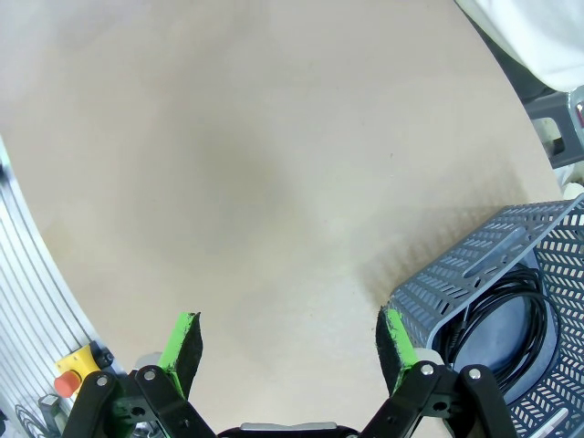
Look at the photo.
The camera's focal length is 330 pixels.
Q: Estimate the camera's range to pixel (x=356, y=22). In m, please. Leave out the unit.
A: 0.316
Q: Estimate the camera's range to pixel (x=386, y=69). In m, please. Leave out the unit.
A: 0.322
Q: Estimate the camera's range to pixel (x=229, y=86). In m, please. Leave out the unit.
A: 0.318
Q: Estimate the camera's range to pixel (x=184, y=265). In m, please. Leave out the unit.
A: 0.330
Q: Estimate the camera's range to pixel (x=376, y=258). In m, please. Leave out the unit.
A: 0.337
